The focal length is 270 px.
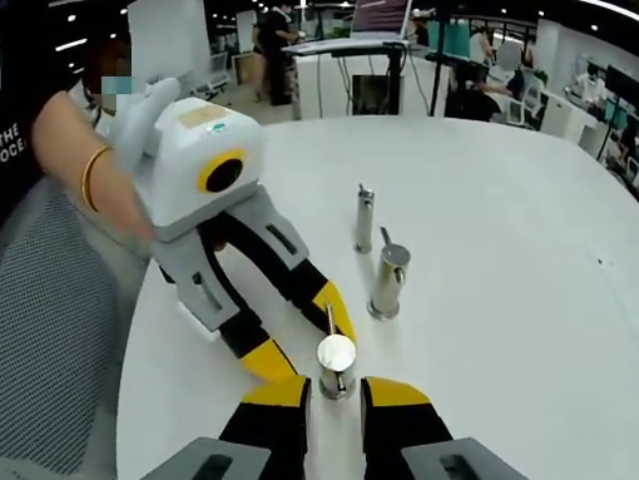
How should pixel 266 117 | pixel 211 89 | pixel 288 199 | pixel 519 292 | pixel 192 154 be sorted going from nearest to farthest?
1. pixel 192 154
2. pixel 519 292
3. pixel 288 199
4. pixel 266 117
5. pixel 211 89

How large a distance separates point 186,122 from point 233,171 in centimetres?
3.5

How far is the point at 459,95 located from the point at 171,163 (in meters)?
2.512

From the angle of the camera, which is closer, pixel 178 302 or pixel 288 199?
pixel 178 302

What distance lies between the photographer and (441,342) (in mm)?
180

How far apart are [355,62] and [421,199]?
1932 millimetres

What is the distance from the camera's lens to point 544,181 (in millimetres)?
355

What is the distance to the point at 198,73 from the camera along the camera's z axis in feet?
9.271

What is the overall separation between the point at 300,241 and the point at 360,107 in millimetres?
2335

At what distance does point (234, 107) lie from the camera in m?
3.289

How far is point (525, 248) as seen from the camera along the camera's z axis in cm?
24.3

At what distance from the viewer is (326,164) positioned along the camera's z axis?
381mm

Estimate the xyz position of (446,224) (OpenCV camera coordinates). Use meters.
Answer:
(0.143, -0.019, 0.276)

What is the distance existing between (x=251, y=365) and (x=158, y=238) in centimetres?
8.8

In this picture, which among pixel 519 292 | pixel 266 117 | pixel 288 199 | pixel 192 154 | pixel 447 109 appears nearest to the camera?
pixel 192 154

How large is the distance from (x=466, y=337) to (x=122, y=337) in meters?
0.362

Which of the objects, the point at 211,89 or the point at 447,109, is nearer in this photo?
the point at 447,109

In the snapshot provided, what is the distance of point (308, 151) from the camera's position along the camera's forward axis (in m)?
0.418

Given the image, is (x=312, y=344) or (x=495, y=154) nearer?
(x=312, y=344)

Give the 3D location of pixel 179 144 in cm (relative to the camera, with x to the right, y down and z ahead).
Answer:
(-6.0, -4.2, 9.8)

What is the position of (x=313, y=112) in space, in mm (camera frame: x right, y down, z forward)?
(-49, -1087, 2071)

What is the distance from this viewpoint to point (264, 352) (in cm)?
13.7

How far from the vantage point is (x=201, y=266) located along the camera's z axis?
0.141 metres
